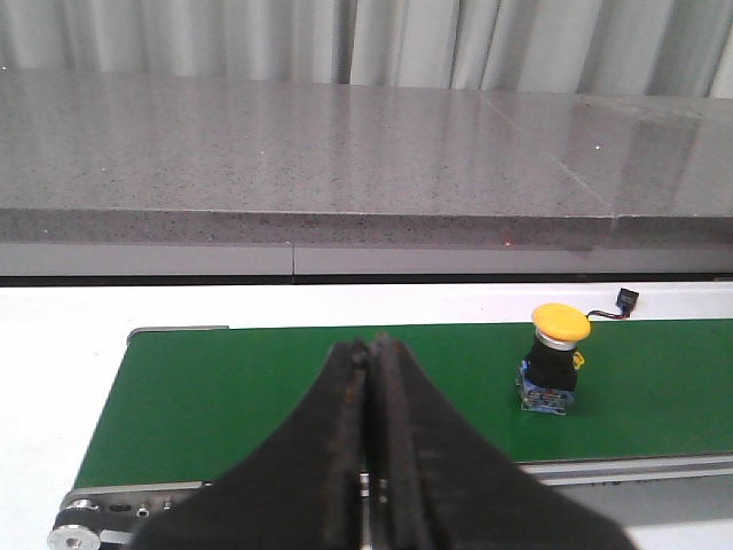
- the yellow button real width: 0.04 m
- depth at the yellow button: 0.39 m
